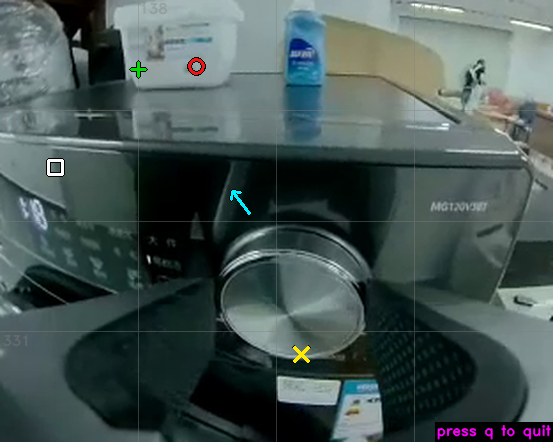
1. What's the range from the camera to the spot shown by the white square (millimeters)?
Approximately 124 millimetres.
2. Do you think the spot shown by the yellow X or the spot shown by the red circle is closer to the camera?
The spot shown by the yellow X.
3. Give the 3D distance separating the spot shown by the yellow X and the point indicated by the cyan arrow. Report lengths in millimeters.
Approximately 79 millimetres.
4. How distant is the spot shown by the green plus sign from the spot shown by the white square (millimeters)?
Approximately 240 millimetres.
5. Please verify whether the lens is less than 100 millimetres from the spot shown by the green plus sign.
No.
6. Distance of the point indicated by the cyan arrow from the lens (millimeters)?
Approximately 107 millimetres.
